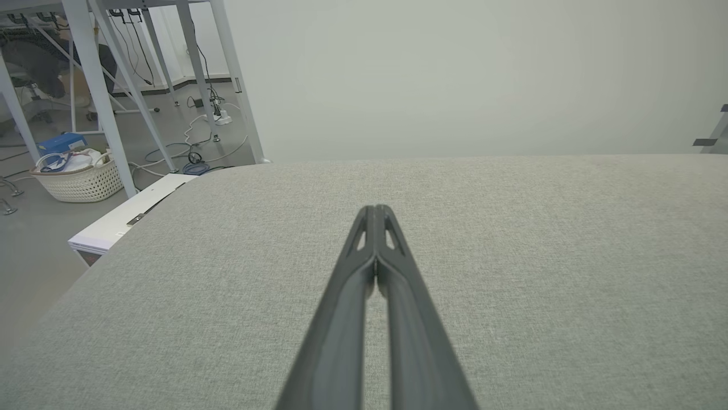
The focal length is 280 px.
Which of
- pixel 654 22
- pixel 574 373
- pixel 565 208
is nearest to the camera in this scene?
pixel 574 373

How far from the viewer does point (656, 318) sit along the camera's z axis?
213 millimetres

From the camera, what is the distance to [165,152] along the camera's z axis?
4.177ft

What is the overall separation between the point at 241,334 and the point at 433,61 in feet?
2.02

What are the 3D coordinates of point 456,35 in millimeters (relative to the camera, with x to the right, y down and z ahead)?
(194, -338, 574)

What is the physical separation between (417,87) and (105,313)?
2.133 ft

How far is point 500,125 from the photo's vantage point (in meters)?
0.68

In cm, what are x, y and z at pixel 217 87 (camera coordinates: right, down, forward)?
(-131.7, -98.3, 246.5)

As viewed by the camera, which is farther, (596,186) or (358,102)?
(358,102)

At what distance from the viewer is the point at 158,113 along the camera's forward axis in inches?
84.60

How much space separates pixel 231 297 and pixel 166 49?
3.08m

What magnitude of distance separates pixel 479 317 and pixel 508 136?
59.5cm

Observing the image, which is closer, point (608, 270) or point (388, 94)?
point (608, 270)

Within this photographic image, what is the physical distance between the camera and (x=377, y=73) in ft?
2.06

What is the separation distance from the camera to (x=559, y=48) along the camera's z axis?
0.57m

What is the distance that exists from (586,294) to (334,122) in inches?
23.87

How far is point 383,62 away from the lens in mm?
615

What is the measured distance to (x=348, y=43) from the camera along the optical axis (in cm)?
59.7

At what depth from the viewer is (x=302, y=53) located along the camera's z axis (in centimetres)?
61.4

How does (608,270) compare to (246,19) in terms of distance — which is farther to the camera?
(246,19)

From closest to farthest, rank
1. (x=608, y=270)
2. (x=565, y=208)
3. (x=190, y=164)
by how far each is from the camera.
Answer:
(x=608, y=270) → (x=565, y=208) → (x=190, y=164)

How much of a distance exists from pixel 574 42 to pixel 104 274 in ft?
2.91

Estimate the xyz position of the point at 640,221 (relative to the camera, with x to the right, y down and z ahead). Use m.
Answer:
(0.317, 0.028, 0.304)
